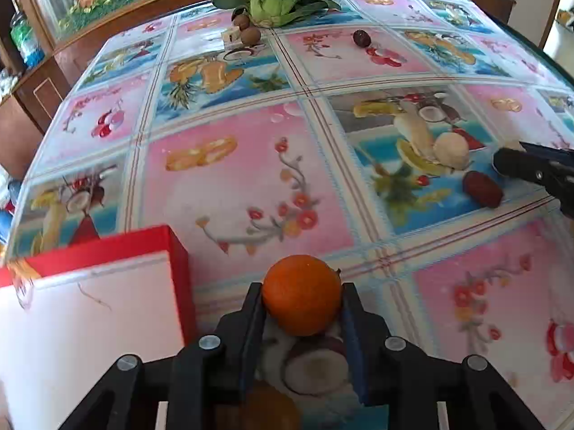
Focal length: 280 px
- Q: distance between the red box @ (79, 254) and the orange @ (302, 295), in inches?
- 4.9 inches
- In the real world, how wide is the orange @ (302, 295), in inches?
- 1.2 inches
